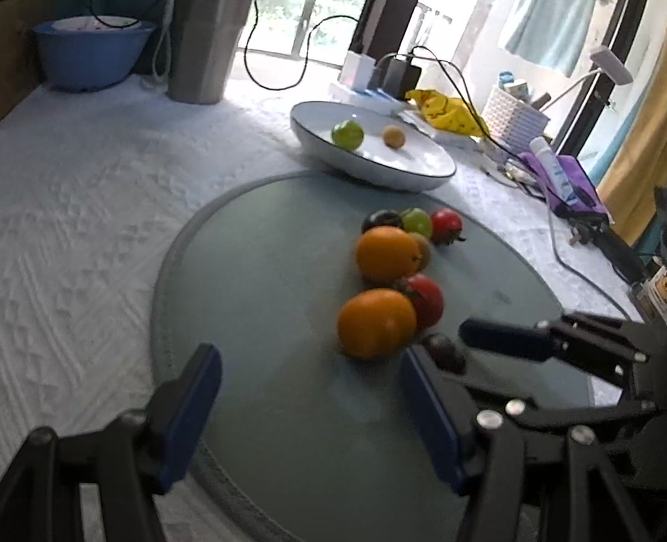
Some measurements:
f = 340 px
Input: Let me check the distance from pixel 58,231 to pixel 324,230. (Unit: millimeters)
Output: about 172 millimeters
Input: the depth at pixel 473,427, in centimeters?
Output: about 7.4 centimeters
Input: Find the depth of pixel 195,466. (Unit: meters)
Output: about 0.103 meters
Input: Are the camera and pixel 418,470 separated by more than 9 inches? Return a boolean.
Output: false
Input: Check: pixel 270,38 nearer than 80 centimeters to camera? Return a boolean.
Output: false
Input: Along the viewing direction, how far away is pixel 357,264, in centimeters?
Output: about 19.5 centimeters
